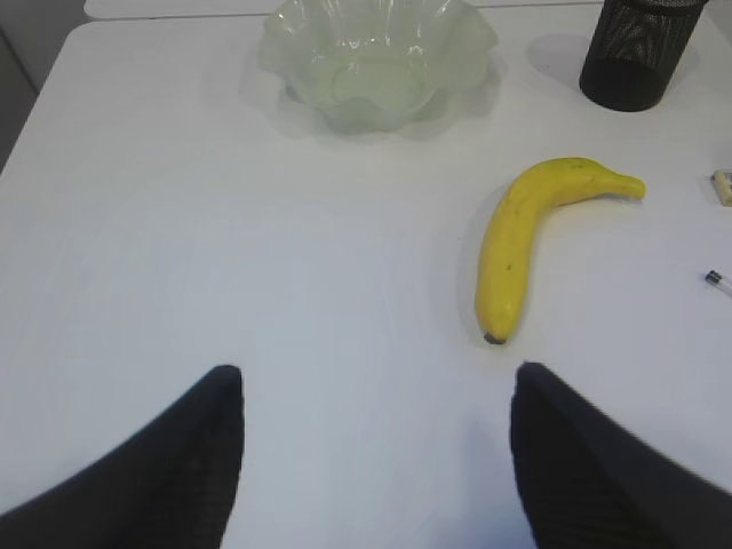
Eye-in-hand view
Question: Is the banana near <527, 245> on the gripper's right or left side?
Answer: Right, I think.

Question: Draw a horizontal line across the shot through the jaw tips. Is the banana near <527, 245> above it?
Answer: Yes.

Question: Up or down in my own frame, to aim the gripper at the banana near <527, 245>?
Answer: Move the gripper down.

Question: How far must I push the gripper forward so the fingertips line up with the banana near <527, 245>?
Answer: 0.273m or so.

